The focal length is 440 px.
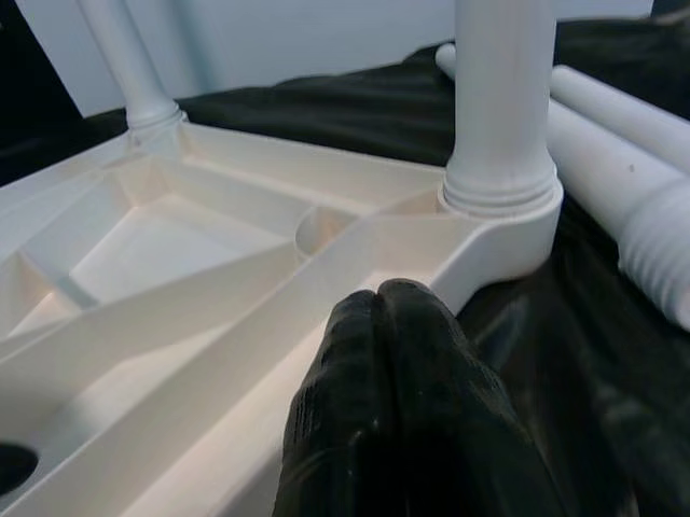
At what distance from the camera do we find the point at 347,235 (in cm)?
20.3

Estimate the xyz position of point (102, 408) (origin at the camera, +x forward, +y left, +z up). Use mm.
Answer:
(186, 104, -66)

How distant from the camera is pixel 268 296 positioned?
175mm

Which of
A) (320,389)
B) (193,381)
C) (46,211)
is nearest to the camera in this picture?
(320,389)

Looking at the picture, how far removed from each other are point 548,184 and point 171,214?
26.3 centimetres

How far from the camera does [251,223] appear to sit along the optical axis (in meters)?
0.298

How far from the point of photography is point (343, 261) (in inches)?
7.98

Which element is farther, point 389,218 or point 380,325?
point 389,218

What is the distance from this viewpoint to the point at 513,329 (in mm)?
184

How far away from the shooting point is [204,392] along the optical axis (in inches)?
6.34

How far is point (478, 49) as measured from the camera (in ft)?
0.537

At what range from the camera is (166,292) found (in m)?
0.199

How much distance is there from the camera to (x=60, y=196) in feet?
1.025

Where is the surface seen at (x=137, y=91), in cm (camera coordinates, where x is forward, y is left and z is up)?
(39.3, 18.9, 14.8)

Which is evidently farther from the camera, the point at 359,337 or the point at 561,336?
the point at 561,336

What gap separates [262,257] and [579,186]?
0.543 ft

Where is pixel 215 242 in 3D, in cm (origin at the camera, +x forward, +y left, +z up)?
(29.0, 8.7, 0.8)

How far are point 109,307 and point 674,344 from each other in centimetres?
22.9

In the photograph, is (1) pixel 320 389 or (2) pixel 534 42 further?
(2) pixel 534 42

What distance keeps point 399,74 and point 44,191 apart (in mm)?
370

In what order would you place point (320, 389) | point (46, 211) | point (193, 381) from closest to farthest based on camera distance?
point (320, 389) < point (193, 381) < point (46, 211)

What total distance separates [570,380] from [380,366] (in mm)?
127

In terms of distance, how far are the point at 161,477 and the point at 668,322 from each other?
7.77 inches
